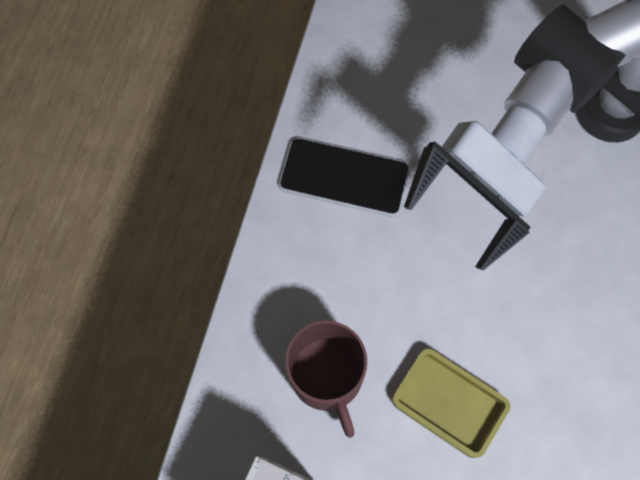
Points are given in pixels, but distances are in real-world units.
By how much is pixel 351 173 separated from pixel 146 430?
781mm

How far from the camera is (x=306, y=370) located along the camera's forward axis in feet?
2.81

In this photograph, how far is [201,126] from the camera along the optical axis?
163.5 cm

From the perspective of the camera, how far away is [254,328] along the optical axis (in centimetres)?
87.8

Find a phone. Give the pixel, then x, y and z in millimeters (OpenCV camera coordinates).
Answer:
[344, 177], at (31, -79, 927)

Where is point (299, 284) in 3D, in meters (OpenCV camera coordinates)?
(-0.025, 0.054, 0.894)

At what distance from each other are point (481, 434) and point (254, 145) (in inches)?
37.52

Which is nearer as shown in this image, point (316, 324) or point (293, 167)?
point (316, 324)

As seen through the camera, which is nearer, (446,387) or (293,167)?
(446,387)

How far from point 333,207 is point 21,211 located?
929mm

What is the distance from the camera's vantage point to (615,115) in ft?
3.00

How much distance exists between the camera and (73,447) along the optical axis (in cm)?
142.8

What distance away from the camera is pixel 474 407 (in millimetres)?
844

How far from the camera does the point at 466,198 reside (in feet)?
3.04

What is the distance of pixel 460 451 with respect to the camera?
82.9cm

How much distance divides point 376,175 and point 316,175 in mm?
76

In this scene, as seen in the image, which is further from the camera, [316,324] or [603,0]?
[603,0]

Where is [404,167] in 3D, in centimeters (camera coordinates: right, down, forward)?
(10.7, -9.2, 93.0)
